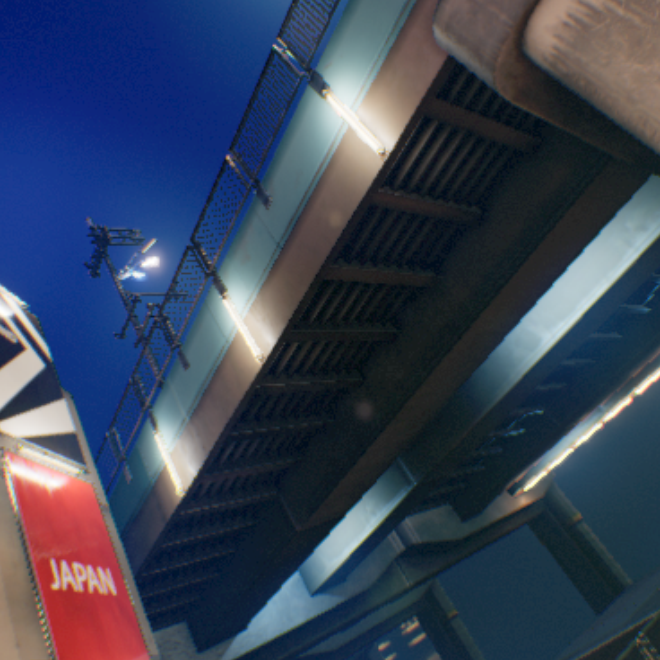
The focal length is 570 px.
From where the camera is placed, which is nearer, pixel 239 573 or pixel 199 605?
pixel 239 573

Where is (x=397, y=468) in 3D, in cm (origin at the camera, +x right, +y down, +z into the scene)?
(254, 506, 2139)

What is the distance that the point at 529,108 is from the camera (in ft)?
24.2

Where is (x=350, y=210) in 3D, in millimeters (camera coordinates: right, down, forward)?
(383, -2097, 9873)

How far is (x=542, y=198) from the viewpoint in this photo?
1083 centimetres

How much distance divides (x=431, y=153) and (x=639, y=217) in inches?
303

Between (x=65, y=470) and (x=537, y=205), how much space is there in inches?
409

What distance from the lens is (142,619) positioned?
10.8 m

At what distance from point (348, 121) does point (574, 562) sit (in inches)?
1495

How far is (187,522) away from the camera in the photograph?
1730 centimetres

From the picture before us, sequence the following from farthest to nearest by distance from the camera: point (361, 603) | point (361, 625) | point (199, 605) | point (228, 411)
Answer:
point (361, 625)
point (361, 603)
point (199, 605)
point (228, 411)

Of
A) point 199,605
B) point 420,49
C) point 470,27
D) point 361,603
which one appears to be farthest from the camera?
point 361,603

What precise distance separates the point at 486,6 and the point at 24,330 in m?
11.3

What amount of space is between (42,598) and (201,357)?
6350 millimetres

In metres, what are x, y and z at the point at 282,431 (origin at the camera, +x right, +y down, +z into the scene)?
(-1.17, 2.53, 14.78)

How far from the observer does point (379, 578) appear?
2959 centimetres

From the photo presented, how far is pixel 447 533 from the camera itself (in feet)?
105

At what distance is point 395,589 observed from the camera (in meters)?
29.6

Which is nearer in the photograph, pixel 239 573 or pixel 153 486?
pixel 153 486

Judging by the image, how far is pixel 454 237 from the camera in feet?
40.5

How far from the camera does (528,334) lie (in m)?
17.1

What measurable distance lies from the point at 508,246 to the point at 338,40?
5121 millimetres
